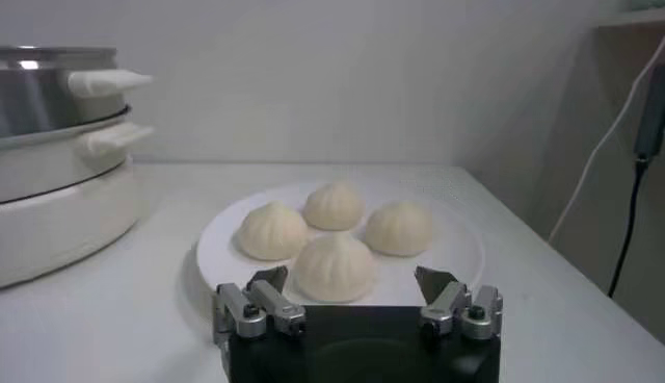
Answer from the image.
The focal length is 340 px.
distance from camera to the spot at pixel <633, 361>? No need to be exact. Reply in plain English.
27 centimeters, roughly.

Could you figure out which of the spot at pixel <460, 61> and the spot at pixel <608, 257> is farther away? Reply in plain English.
I'd go with the spot at pixel <608, 257>.

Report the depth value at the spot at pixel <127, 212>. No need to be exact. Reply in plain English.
Around 43 centimeters.

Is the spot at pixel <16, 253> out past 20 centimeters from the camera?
Yes

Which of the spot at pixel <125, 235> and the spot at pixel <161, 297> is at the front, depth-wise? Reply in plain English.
That's the spot at pixel <161, 297>.

